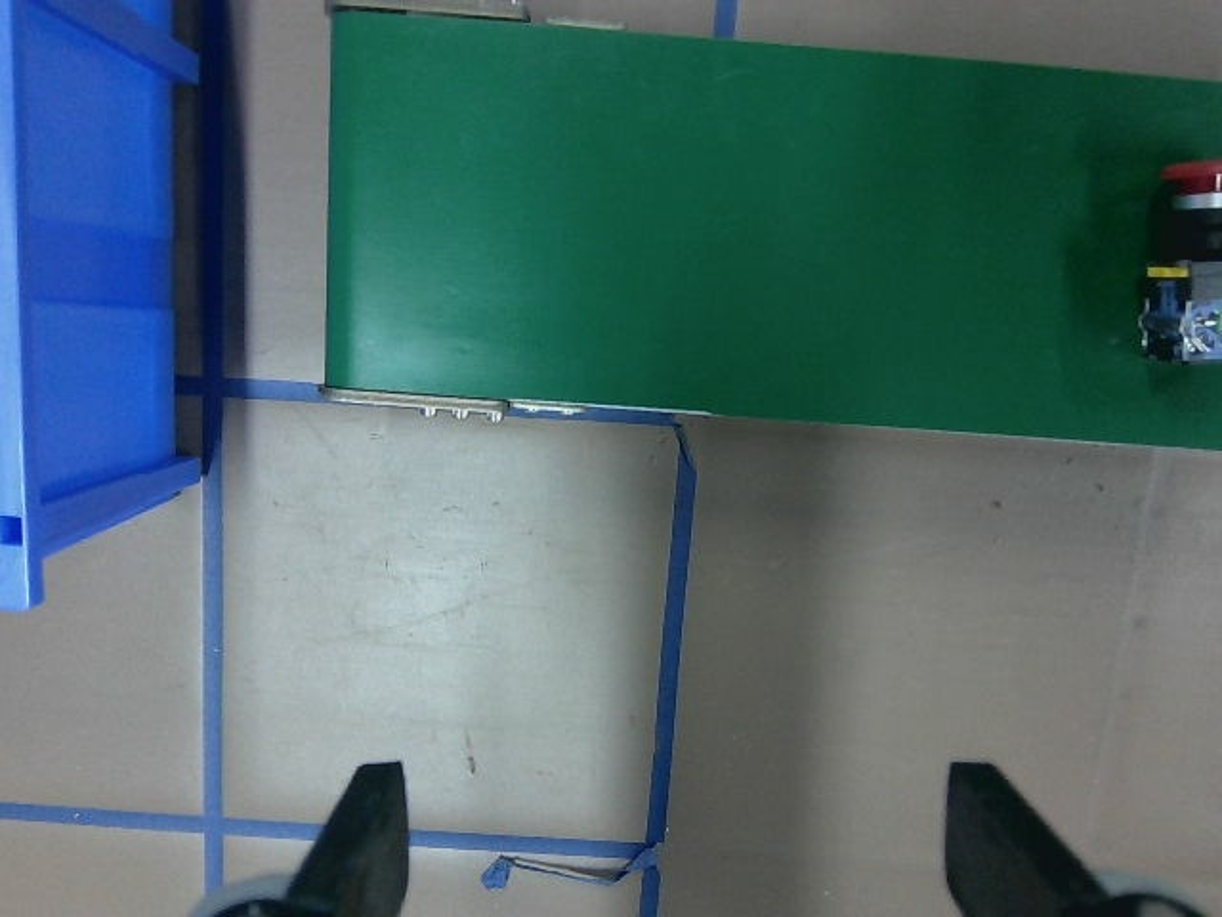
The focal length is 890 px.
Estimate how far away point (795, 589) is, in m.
0.464
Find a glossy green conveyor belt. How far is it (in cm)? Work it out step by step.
Location: (587, 218)
Edges: (332, 198), (1145, 255)
Apparent size = sqrt((1145 - 332)^2 + (255 - 198)^2) = 815 px
Physical size ≈ 34.1 cm
Distance from the camera = focal length * physical size / apparent size = 890 * 34.1 / 815 = 37.2 cm
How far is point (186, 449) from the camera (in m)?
0.448
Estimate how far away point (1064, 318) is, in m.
0.376
